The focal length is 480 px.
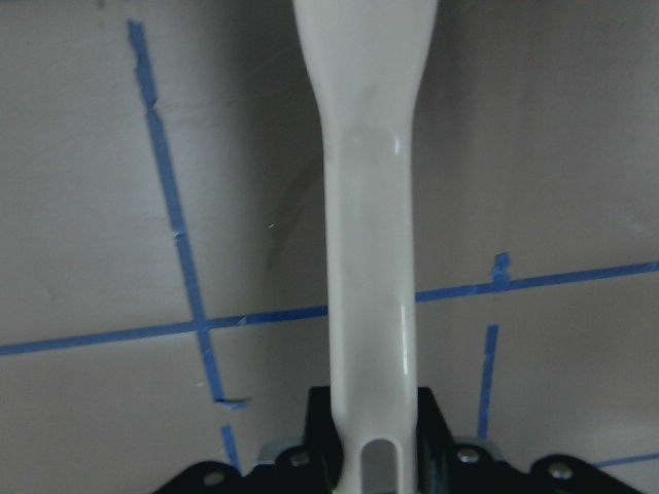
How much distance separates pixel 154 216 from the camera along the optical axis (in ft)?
1.094

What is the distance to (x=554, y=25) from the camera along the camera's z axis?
0.301 metres

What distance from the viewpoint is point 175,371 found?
39.7cm

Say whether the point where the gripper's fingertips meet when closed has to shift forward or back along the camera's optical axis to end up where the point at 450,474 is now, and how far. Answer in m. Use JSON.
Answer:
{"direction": "back", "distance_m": 0.053}

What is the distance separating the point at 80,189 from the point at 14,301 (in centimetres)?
10.8

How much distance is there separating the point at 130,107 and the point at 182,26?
0.060 m

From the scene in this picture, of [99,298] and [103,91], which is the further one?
[99,298]

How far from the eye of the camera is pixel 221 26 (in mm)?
283

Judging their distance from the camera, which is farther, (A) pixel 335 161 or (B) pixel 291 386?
(B) pixel 291 386

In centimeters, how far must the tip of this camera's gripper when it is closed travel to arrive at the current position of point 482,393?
32.1

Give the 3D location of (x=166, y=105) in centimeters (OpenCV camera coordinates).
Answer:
(-10.4, -9.0, 30.0)

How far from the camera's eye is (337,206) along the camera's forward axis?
0.422ft

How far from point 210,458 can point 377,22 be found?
0.435 metres

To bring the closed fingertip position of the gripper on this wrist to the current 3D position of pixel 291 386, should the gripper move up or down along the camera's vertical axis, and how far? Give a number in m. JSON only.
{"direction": "down", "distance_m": 0.063}

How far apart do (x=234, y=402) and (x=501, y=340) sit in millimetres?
241

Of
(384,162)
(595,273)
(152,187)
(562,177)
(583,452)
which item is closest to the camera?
(384,162)

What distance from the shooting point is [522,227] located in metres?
0.366

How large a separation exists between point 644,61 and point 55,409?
1.712 ft

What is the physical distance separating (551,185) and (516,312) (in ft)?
0.371

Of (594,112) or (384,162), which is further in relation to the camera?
(594,112)

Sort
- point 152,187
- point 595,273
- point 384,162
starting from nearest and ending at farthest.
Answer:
point 384,162 → point 152,187 → point 595,273

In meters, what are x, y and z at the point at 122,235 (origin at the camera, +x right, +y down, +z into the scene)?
(-0.149, -0.010, 0.338)

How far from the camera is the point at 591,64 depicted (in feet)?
1.032

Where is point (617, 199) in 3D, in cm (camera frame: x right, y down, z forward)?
(21.7, -3.8, 36.4)

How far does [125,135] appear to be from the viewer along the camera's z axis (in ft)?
1.005

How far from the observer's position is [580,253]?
383 mm

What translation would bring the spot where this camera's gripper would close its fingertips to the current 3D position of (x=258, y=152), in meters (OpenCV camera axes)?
(-0.062, -0.122, 0.160)
